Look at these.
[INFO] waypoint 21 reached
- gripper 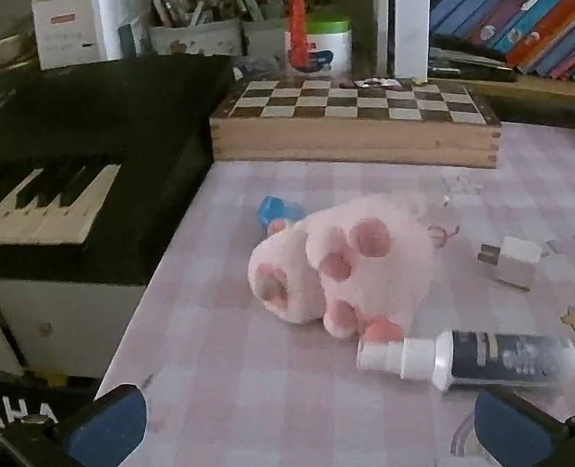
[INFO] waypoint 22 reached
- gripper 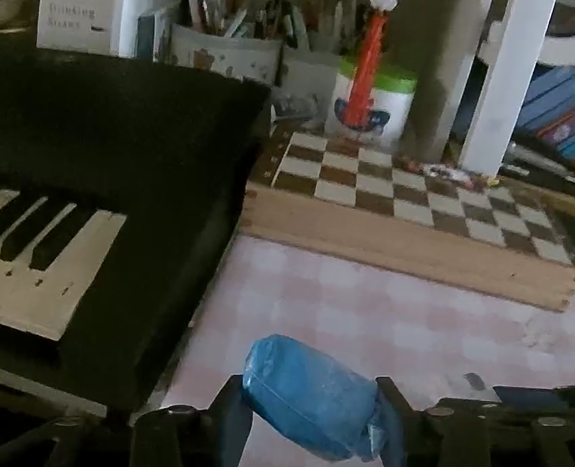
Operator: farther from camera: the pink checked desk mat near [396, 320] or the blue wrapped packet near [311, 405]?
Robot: The pink checked desk mat is the farther one.
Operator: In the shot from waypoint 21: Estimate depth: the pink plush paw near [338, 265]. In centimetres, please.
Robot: It's about 27.3 centimetres away.
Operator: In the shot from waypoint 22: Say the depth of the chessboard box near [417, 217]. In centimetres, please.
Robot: It's roughly 38.5 centimetres from the lens.
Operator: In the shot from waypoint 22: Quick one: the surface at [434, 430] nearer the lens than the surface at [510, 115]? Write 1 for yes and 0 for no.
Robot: 1
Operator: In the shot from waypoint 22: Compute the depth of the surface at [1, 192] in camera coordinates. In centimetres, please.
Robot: 35.9 centimetres.
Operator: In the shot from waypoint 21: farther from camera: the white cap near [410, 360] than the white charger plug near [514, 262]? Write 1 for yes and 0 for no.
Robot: 0
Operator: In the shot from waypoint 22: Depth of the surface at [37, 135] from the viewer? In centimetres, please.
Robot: Roughly 40.3 centimetres.
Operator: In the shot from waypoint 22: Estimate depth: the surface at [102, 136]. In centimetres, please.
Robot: The camera is 41.1 centimetres from the surface at [102, 136].
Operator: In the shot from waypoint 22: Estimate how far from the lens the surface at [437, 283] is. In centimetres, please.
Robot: 39.5 centimetres.
